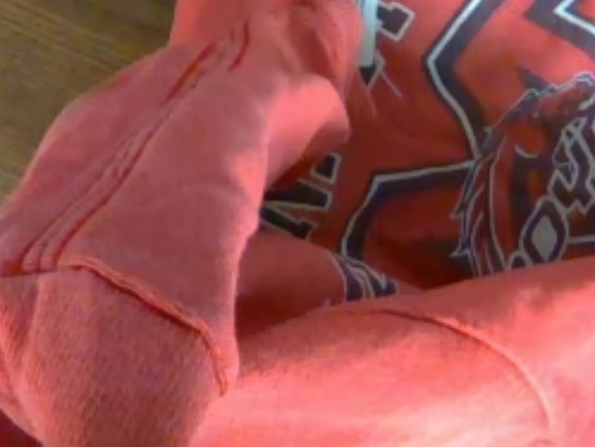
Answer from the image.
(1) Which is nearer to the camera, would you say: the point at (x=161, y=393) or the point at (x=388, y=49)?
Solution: the point at (x=161, y=393)
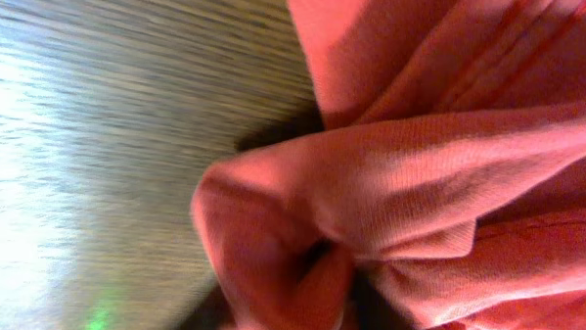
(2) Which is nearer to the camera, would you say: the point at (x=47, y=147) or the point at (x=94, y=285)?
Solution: the point at (x=47, y=147)
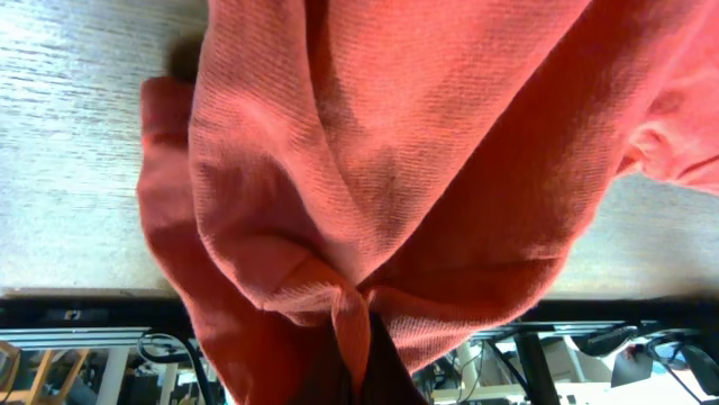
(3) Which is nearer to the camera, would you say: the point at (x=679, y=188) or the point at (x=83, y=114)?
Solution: the point at (x=83, y=114)
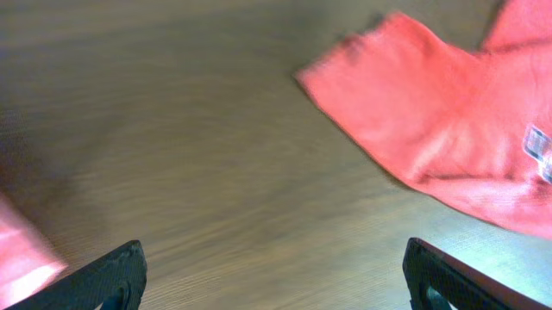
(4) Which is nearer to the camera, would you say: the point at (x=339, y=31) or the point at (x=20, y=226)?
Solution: the point at (x=20, y=226)
